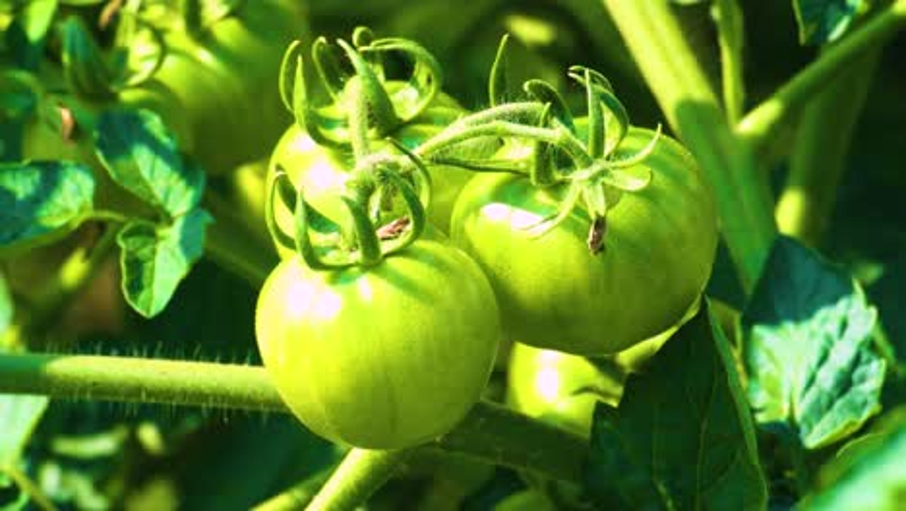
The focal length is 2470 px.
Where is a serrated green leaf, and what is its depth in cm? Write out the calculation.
Location: (810, 347)
Endpoints: (790, 239), (827, 444)
Size in the image = √((827 − 790)² + (444 − 239)²) = 208 px
Real size ≈ 5.2 cm
Distance from the camera = focal length × real size ÷ size in the image = 2470 × 5.2 ÷ 208 = 61.8 cm
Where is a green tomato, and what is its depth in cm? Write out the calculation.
Location: (585, 279)
Endpoints: (483, 268), (717, 239)
Size in the image = √((717 − 483)² + (268 − 239)²) = 236 px
Real size ≈ 5.1 cm
Distance from the camera = focal length × real size ÷ size in the image = 2470 × 5.1 ÷ 236 = 53.4 cm
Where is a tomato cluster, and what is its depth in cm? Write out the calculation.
Location: (496, 266)
Endpoints: (283, 258), (713, 235)
Size in the image = √((713 − 283)² + (258 − 235)²) = 431 px
Real size ≈ 9.3 cm
Distance from the camera = focal length × real size ÷ size in the image = 2470 × 9.3 ÷ 431 = 53.3 cm
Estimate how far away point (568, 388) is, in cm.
64.1
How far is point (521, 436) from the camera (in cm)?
59.0
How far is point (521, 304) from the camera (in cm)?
53.8
